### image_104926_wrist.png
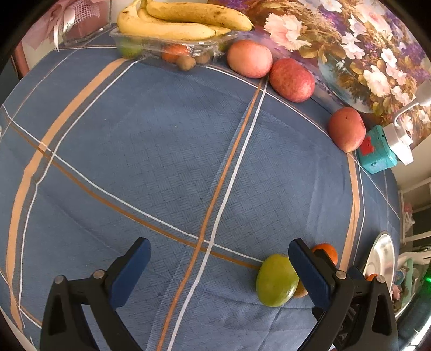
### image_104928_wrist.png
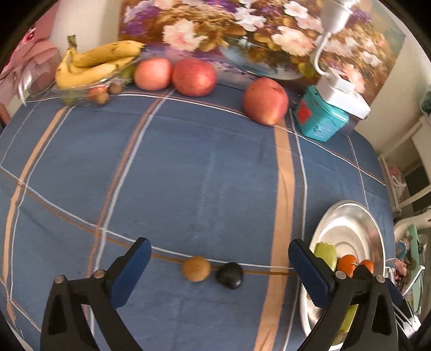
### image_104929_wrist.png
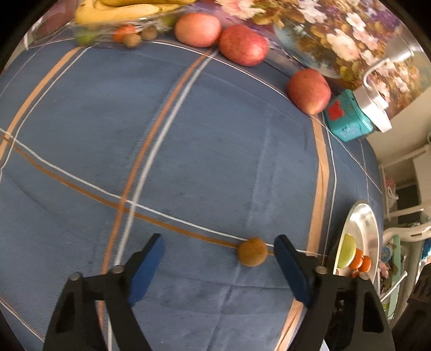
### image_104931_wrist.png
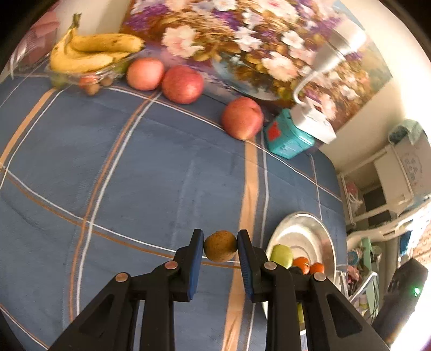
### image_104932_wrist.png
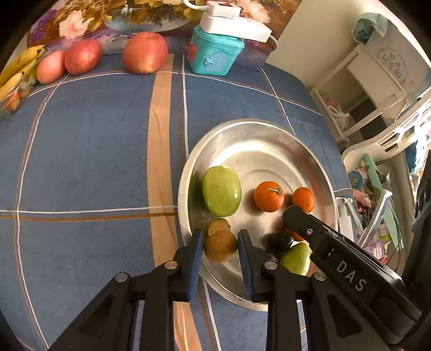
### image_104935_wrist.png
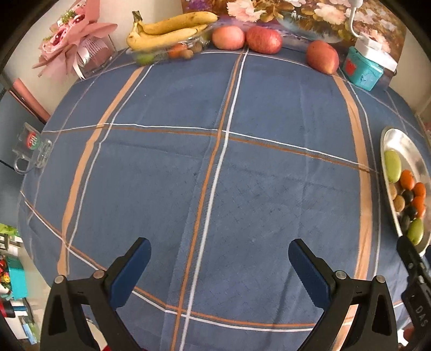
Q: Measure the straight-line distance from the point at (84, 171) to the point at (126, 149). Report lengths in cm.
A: 9.2cm
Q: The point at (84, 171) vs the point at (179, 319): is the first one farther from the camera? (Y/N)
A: Y
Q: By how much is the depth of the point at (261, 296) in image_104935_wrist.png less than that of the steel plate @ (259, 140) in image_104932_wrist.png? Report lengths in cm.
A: 7.8cm
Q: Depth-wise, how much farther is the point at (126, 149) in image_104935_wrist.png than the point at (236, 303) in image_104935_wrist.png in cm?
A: 6.7cm
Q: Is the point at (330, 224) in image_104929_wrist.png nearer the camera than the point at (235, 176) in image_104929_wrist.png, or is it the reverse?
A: the point at (235, 176) in image_104929_wrist.png
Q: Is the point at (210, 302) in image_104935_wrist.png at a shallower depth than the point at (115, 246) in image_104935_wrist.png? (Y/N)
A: Y
